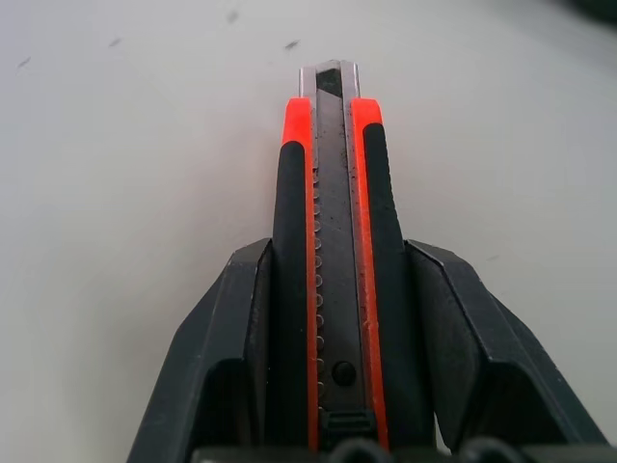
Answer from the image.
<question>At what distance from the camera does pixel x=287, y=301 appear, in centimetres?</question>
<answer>roughly 7.8 centimetres</answer>
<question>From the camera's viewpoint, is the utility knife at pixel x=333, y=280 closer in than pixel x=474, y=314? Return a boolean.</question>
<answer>false</answer>
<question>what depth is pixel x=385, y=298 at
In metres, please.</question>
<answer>roughly 0.077 metres</answer>
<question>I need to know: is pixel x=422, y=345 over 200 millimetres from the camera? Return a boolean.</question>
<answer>false</answer>
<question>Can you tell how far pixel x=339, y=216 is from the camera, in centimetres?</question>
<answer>roughly 9.1 centimetres</answer>
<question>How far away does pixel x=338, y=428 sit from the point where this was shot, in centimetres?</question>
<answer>roughly 6.7 centimetres</answer>
